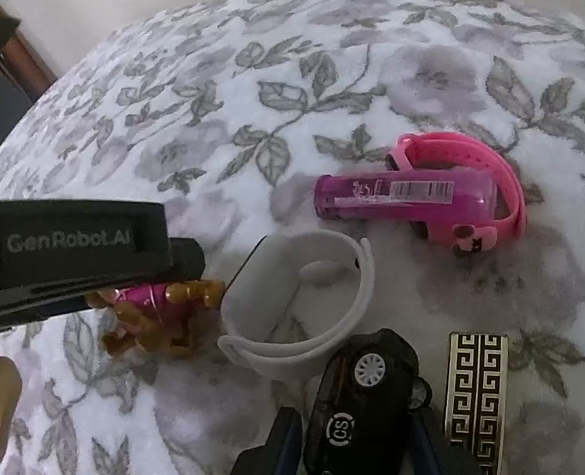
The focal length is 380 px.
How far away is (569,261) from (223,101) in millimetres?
240

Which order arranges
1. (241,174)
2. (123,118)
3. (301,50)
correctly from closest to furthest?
(241,174) < (301,50) < (123,118)

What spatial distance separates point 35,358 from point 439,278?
0.24 m

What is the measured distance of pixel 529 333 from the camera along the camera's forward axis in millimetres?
113

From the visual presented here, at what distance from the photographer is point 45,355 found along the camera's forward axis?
19.3 centimetres

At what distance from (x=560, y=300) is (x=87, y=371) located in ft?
0.75

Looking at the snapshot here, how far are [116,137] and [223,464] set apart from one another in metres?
0.28

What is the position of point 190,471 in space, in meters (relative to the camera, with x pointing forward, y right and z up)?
(0.127, -0.045, -0.091)

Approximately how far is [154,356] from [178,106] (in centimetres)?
20.4

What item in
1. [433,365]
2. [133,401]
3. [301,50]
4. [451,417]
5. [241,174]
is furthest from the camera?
[301,50]

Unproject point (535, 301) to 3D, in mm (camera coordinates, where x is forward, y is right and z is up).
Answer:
(119, 91, -21)

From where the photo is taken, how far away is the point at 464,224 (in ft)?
0.39

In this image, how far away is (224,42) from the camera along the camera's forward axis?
13.20 inches

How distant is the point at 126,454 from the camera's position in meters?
0.14

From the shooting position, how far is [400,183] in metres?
0.14

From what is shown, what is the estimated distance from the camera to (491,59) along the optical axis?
7.44 inches

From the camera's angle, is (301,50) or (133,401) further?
(301,50)

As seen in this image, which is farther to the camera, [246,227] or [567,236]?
[246,227]

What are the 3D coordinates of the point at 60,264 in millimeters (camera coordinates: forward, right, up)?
(74, -53, -3)

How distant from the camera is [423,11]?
266mm

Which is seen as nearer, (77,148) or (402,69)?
(402,69)

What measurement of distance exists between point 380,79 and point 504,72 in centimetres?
7.6

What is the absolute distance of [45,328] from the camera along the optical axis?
206 millimetres
